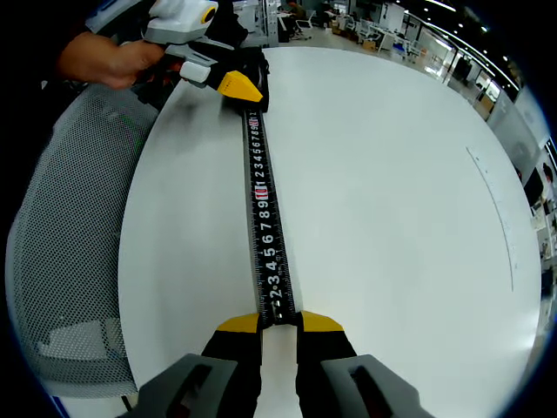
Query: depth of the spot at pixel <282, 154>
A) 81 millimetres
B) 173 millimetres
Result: B
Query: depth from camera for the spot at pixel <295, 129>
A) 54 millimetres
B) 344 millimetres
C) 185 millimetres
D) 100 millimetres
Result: C
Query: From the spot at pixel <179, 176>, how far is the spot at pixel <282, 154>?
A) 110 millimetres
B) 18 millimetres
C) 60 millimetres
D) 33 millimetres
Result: A
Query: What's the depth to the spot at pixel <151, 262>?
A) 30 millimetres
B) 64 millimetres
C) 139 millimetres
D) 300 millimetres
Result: C
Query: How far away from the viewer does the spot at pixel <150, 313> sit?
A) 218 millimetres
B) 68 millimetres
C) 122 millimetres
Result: C
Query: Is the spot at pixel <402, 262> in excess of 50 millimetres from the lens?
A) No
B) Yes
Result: B
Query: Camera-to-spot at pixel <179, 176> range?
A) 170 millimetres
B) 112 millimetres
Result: A
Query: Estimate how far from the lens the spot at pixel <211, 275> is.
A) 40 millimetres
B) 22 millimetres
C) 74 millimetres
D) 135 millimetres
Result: D
